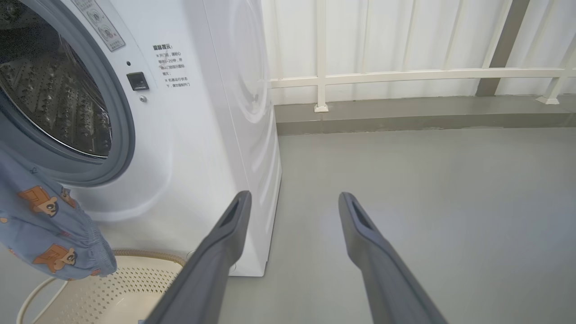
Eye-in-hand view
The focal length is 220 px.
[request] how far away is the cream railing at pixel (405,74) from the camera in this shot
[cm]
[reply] About 100.4 centimeters from the camera.
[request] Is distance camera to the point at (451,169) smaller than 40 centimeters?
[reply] no
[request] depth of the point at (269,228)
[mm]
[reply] Roughly 583 millimeters.
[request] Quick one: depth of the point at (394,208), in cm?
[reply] About 65.6 centimeters from the camera.
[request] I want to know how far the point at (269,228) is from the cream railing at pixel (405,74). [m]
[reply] approx 0.911 meters
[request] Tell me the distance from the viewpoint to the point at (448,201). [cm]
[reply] Estimated at 65.7 centimeters.
